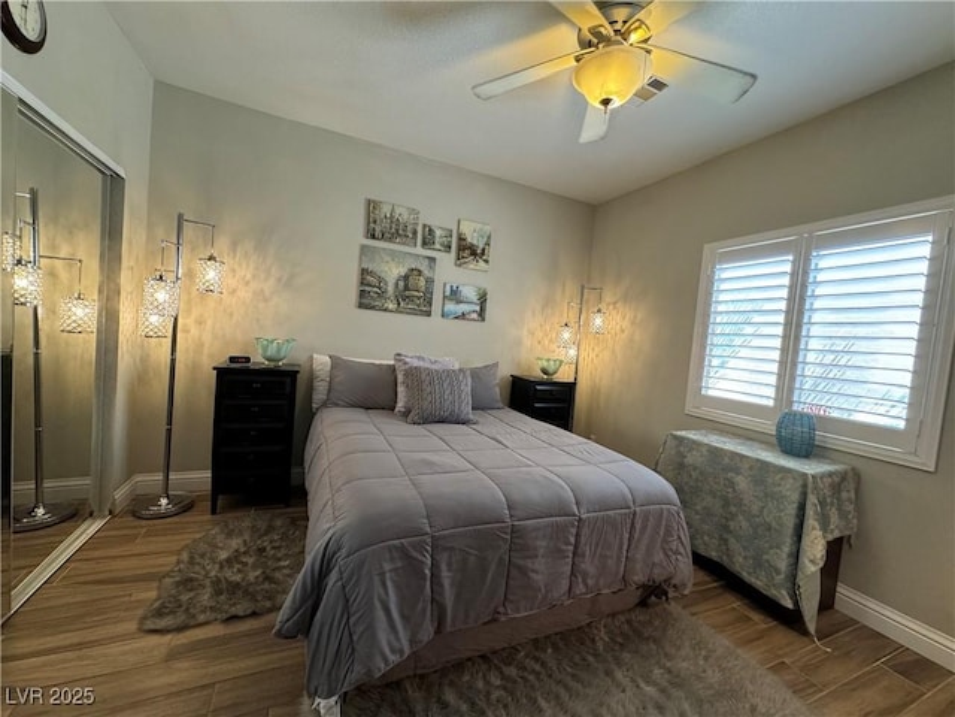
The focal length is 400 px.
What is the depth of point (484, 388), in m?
3.180
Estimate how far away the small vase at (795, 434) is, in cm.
219.8
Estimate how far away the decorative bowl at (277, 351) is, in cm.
277.7
